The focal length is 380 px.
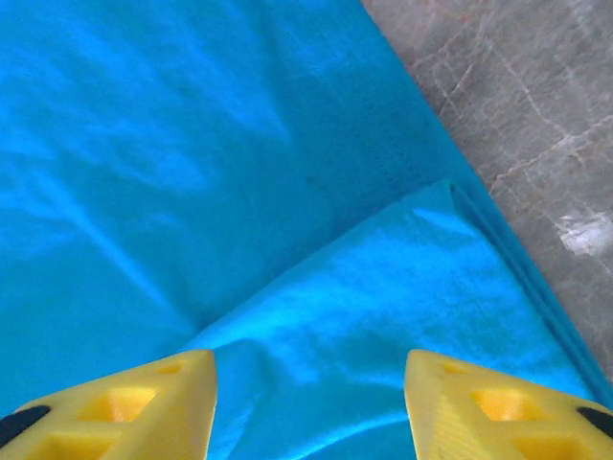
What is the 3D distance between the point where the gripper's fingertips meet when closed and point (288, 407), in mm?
55

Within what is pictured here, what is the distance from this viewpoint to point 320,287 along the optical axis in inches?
4.58

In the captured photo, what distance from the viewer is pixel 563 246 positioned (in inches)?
3.94

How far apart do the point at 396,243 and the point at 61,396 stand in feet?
0.274

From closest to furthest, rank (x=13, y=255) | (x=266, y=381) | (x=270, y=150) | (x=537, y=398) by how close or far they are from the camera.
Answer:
(x=537, y=398)
(x=270, y=150)
(x=266, y=381)
(x=13, y=255)

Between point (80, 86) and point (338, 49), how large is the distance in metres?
0.088

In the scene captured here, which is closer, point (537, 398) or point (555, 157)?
point (537, 398)

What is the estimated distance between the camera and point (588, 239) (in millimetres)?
98

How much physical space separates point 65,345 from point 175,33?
0.472 feet

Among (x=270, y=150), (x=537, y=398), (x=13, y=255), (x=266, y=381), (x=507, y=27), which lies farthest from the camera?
(x=13, y=255)

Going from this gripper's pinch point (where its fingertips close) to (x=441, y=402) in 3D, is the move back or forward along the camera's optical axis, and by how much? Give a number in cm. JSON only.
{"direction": "back", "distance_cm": 2.4}

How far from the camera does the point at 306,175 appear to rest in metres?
0.112

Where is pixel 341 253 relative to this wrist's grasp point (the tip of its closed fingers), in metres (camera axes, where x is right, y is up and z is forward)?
(0.009, 0.027, 0.017)

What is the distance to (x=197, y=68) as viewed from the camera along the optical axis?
0.360ft

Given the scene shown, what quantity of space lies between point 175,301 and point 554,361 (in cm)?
12.7

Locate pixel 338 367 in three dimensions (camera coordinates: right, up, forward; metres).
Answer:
(0.010, -0.048, 0.128)

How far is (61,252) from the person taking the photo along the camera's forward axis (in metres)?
0.153

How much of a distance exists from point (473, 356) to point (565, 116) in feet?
0.235

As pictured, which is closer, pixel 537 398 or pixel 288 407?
pixel 537 398

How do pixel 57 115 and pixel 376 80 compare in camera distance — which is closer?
pixel 376 80

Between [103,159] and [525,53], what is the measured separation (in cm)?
13.3

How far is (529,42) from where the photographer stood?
8.7cm

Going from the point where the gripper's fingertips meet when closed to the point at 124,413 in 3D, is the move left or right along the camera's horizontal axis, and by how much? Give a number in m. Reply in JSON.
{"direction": "left", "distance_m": 0.036}

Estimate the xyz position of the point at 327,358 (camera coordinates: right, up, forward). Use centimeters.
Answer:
(0.6, -4.5, 12.8)

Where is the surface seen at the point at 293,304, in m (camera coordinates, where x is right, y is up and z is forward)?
(-0.005, -0.025, 0.121)

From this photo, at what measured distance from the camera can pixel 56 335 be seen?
0.167 m

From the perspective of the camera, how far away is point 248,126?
11.2 cm
